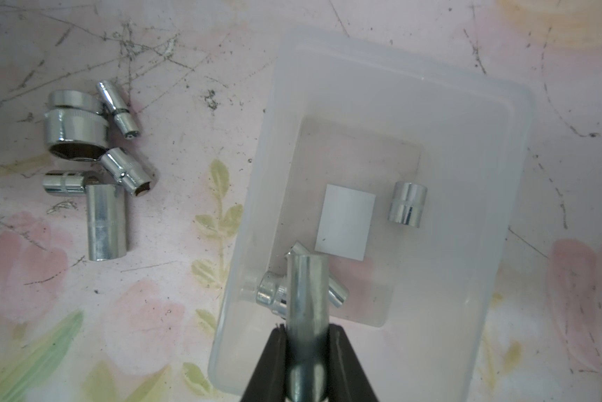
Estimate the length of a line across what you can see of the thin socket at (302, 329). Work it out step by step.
Actual size: about 1.5 cm
Endpoints: (286, 329), (327, 329)
Apparent size = 327 - 286 = 41 px
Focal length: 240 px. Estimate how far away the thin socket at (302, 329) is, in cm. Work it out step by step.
Distance = focal length * actual size / apparent size = 240 * 1.5 / 41 = 8.8 cm
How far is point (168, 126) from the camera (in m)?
0.17
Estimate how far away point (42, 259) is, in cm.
16.8
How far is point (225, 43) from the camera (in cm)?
16.6
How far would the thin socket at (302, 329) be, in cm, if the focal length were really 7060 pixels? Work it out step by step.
Distance = focal length * actual size / apparent size = 7060 * 1.5 / 41 = 258.3 cm
